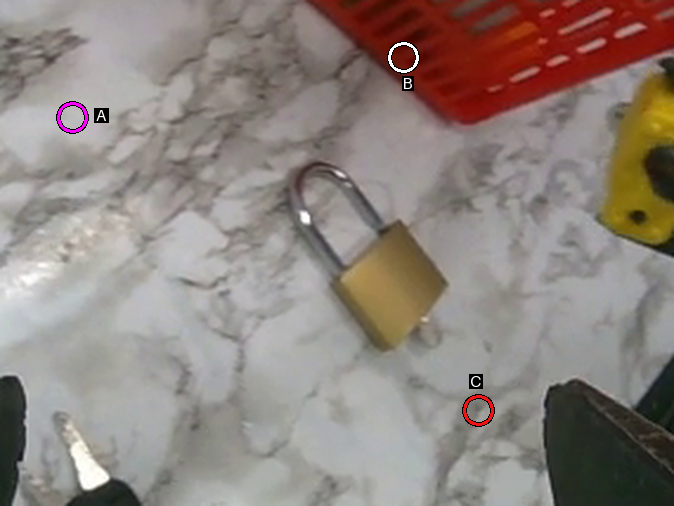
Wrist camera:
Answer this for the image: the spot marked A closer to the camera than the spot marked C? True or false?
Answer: True
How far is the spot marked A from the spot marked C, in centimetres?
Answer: Close to 29.2cm.
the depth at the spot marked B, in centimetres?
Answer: Close to 58.5cm.
